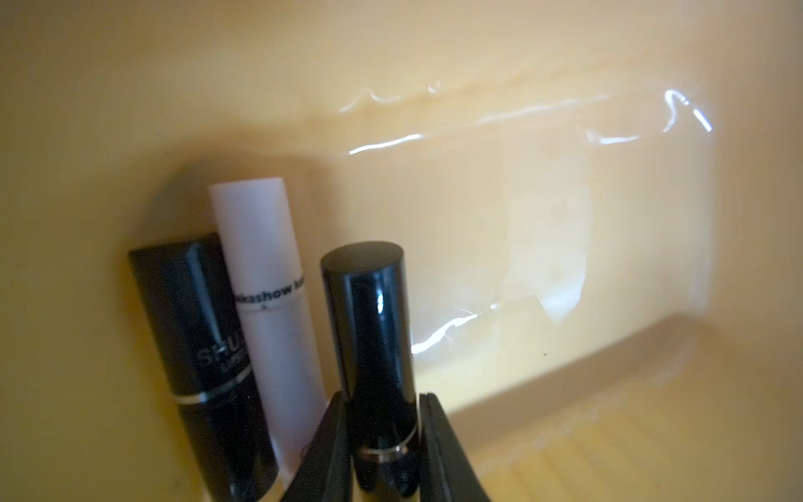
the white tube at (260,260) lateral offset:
36 mm left.
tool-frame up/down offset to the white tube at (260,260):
52 mm up.
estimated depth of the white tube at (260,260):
74 mm.
